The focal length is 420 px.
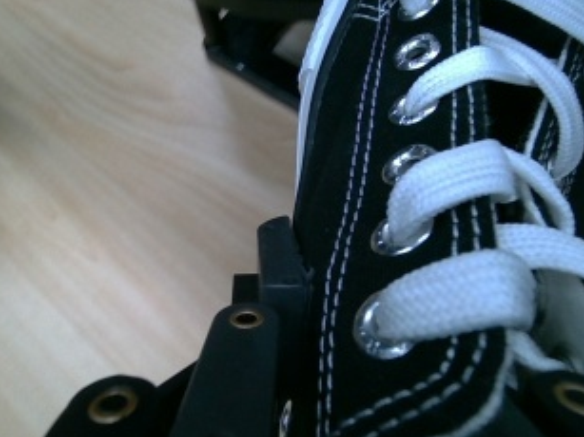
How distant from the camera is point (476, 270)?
2.50 inches

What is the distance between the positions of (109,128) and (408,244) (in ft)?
1.009

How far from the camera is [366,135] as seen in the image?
0.084m

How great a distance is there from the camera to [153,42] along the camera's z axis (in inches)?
13.61

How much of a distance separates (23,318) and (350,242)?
0.284 metres

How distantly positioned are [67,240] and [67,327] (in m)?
0.063

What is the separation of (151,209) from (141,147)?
0.177 feet

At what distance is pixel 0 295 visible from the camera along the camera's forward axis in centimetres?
27.8

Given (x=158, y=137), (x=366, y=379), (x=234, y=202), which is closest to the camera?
(x=366, y=379)

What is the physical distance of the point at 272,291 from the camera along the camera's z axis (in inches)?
3.15

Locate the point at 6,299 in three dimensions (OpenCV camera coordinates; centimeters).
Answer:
(-20.2, 5.7, 27.7)

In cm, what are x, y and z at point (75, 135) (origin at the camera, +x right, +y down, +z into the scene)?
(-17.4, -6.6, 31.9)

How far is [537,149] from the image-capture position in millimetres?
92

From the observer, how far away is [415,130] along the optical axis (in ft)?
0.263

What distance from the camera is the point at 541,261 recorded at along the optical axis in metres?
0.070

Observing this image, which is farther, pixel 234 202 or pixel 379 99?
pixel 234 202

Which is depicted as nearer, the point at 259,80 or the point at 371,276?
the point at 371,276

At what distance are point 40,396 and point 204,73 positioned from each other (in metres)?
0.262

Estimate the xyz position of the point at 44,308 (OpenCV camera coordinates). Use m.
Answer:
(-0.171, 0.063, 0.274)

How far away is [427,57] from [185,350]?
0.758 ft

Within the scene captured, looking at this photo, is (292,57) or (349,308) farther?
(292,57)

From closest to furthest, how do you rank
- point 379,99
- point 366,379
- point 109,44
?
point 366,379
point 379,99
point 109,44

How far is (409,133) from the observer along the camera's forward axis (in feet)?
0.263
